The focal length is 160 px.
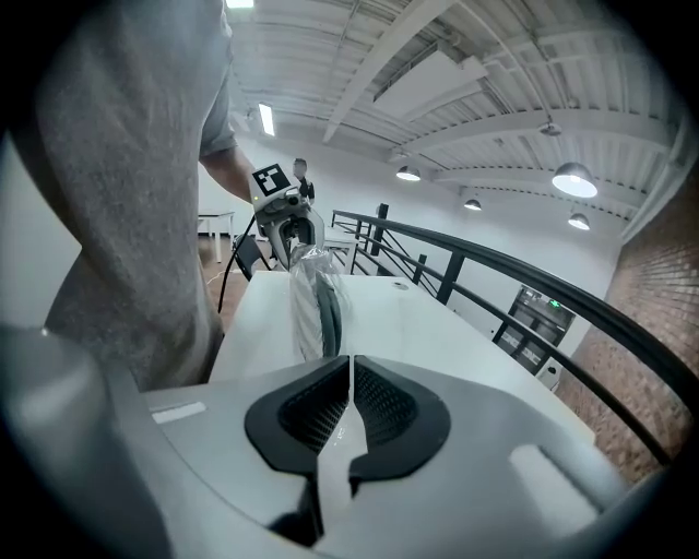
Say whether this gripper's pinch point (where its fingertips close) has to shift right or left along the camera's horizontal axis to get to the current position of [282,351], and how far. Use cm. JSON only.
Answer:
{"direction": "left", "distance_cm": 11.0}

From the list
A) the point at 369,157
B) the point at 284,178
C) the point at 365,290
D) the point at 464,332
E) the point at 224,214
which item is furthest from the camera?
the point at 369,157

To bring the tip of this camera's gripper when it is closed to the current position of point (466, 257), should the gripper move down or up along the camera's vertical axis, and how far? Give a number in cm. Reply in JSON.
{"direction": "up", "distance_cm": 13.6}

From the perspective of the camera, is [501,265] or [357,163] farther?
[357,163]

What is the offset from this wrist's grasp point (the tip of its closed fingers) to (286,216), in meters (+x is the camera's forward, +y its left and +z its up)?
(0.172, 0.112, 0.157)

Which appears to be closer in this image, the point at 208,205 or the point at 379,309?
the point at 379,309

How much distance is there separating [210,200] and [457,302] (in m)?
6.919

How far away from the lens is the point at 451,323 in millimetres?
411

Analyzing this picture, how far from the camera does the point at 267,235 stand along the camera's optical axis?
26.1 cm

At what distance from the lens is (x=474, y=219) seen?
4.635m

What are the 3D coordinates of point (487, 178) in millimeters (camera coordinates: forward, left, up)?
(3097, -3403, 2406)

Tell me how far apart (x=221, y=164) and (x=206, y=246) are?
387.7cm

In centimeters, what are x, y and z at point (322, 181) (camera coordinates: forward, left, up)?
(374.5, 73.4, 229.1)

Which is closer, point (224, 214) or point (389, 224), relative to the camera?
point (389, 224)

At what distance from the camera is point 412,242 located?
4.590 meters

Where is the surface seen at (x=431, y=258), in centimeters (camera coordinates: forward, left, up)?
(482.0, -247.4, 49.2)

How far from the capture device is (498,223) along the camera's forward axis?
12.811 feet

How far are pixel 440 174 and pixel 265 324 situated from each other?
5.980 metres

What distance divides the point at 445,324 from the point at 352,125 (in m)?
4.283

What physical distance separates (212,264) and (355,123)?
3.966 metres

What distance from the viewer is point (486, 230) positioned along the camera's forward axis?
14.074 feet

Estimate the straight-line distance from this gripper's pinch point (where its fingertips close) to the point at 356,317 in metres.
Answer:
0.279

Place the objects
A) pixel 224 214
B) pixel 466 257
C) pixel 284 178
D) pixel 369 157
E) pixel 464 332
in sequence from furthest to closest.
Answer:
pixel 369 157 → pixel 224 214 → pixel 466 257 → pixel 464 332 → pixel 284 178

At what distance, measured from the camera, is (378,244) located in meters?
1.539

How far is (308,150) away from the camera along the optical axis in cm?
337.2

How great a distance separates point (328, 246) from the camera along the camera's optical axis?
134.9 centimetres

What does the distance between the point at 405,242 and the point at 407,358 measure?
4615 mm
